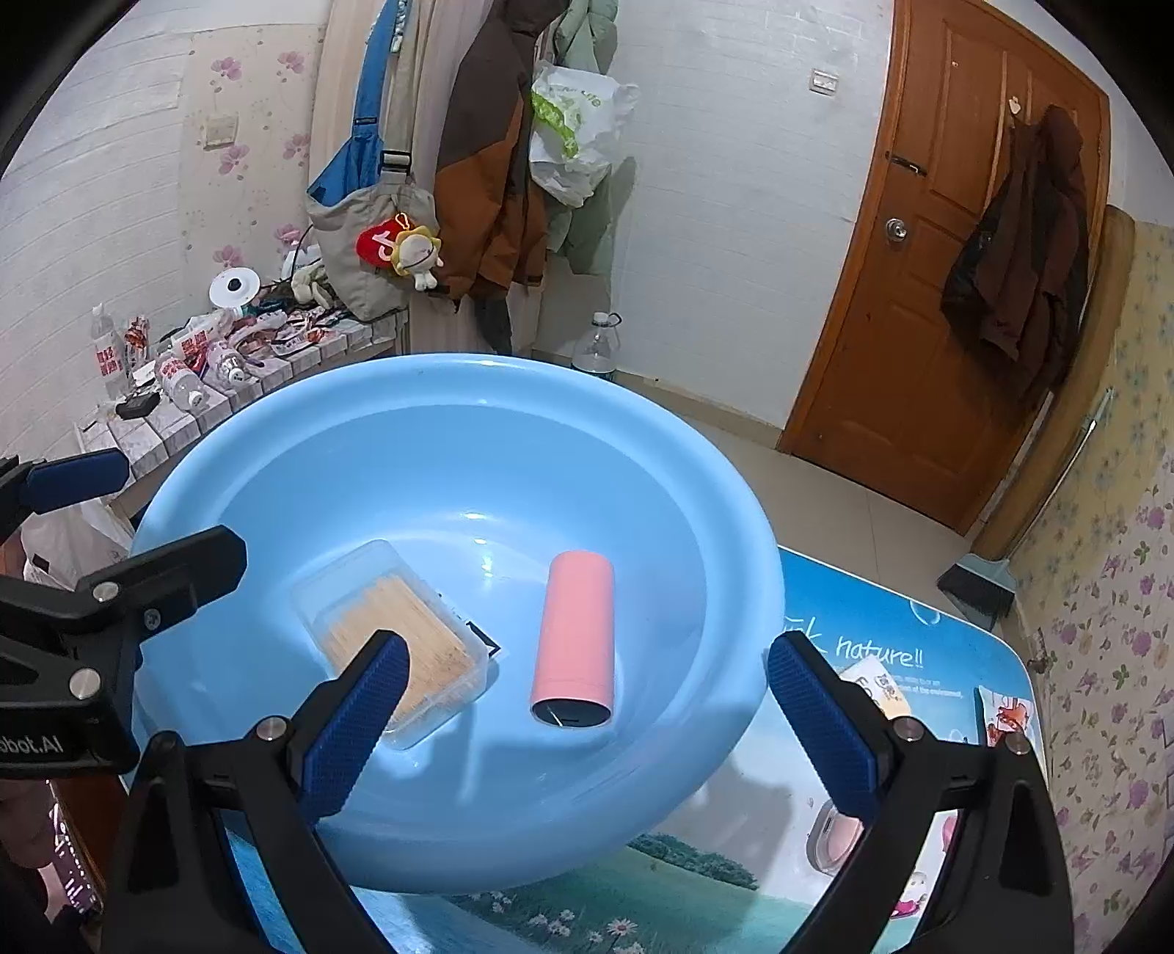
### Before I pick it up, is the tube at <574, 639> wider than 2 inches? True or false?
False.

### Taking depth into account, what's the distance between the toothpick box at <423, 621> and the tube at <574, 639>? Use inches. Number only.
2.9

